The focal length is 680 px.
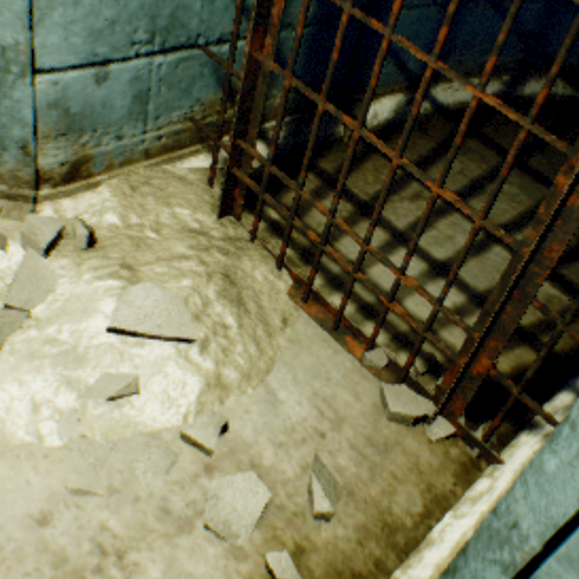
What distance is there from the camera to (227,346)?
86.4 inches

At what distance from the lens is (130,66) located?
7.34ft

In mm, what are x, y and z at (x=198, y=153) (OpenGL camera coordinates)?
(-348, 550, -2727)

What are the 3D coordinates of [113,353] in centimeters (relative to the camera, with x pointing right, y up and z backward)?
(-49, -17, -206)

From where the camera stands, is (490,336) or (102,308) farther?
(102,308)

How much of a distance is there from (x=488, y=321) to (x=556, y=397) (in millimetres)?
697

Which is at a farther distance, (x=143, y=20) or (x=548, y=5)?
(x=548, y=5)

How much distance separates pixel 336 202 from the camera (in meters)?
2.10

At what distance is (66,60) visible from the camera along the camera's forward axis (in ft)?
6.78

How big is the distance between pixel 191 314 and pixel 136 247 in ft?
1.19

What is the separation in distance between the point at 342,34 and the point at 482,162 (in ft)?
5.98

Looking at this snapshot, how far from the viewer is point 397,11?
1652mm

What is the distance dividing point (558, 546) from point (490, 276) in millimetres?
1771

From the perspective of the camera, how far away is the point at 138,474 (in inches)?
75.3

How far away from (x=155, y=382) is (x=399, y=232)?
50.7 inches

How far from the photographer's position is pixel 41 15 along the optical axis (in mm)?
1932

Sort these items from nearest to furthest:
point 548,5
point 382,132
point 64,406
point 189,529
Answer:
point 189,529 < point 64,406 < point 382,132 < point 548,5

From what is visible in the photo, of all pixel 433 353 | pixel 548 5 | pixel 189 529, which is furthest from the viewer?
pixel 548 5

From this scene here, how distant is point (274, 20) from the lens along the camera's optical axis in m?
2.03

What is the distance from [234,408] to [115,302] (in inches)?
18.9

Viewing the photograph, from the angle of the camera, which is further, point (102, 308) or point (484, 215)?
point (102, 308)

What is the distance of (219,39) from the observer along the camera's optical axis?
95.1 inches

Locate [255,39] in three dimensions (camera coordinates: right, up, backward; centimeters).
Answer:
(-10, 78, -206)
